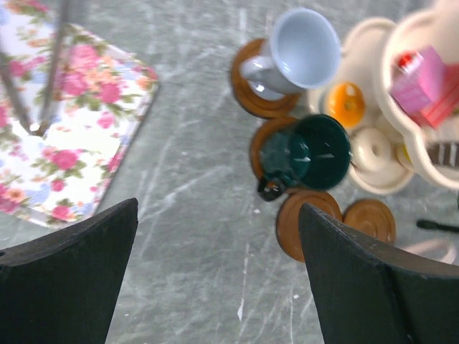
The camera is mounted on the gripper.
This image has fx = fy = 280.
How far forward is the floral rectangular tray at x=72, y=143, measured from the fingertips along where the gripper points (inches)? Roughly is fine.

Around 6 inches

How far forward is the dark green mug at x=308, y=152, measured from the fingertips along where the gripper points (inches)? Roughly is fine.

Around 8 inches

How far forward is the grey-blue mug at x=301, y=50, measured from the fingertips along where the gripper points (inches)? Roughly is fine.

Around 10 inches

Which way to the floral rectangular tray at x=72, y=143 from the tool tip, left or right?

Left

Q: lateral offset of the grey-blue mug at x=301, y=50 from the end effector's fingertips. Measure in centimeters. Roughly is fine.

9 centimeters to the right

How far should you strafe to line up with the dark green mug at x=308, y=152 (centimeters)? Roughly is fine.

12 centimeters to the right

